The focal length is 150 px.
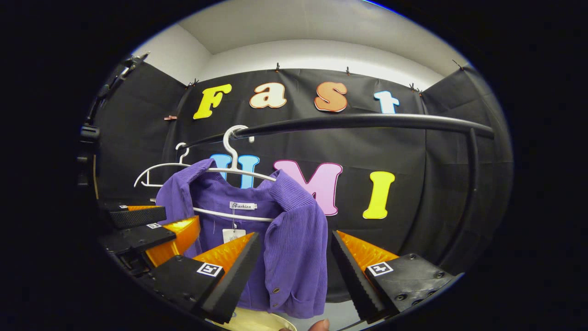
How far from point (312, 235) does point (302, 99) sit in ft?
2.559

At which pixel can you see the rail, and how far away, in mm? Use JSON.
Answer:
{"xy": [368, 122], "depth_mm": 139}

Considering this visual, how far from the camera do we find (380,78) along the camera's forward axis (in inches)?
28.76

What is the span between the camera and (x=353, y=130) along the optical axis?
2.375ft

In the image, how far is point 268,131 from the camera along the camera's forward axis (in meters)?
0.212

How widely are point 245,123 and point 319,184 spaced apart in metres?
0.554

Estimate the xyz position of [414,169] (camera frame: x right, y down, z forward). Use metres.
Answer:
(0.725, 0.005, 0.674)

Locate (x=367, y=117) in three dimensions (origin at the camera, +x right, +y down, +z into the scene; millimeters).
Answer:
(80, -64, 138)

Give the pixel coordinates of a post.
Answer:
[473, 178]

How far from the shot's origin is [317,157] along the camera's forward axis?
72.7cm

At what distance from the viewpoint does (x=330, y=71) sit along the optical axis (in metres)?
0.754

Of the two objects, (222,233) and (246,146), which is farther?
(246,146)

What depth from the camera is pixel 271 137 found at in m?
0.756

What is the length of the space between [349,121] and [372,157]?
65.4cm

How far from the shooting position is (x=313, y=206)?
0.277 m

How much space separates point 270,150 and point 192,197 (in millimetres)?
545

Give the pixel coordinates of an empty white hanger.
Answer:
(161, 165)

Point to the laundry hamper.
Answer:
(257, 322)

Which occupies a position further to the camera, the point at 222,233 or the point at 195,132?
the point at 195,132

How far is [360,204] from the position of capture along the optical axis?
68.8cm

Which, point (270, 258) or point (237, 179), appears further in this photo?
point (237, 179)
